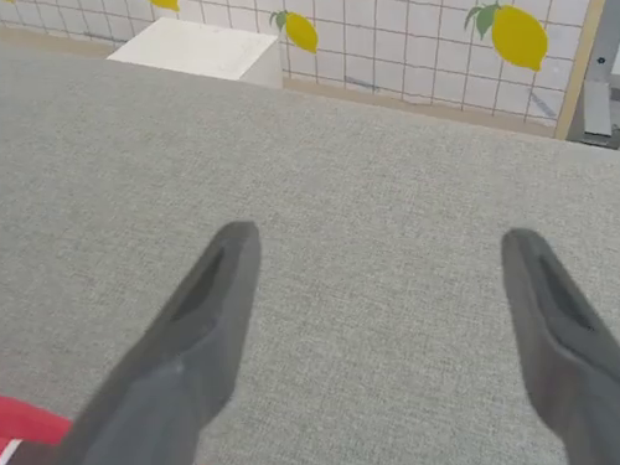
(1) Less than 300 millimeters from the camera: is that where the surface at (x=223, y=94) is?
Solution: No
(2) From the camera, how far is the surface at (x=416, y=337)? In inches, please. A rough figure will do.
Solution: 11 inches
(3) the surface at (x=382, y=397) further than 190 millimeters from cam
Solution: Yes
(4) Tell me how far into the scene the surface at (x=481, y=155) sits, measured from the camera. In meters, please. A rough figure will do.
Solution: 0.39 meters
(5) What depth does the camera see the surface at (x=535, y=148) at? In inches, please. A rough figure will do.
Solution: 16 inches
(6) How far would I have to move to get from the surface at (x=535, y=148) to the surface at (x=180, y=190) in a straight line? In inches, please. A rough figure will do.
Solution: 9 inches
